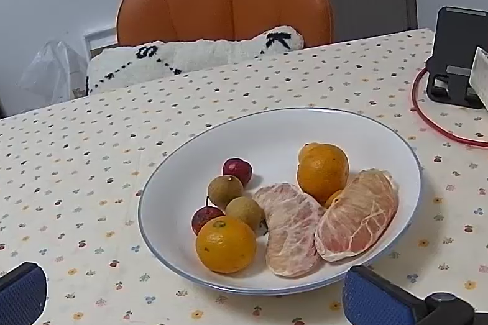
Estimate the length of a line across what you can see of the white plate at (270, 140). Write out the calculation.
True size ≈ 20.3 cm
Edge pixels: (140, 230), (421, 174)
Size in pixels = sqrt((421 - 140)^2 + (230 - 174)^2) = 287 px
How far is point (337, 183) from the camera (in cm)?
32.8
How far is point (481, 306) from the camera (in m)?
0.235
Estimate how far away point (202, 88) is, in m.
0.597
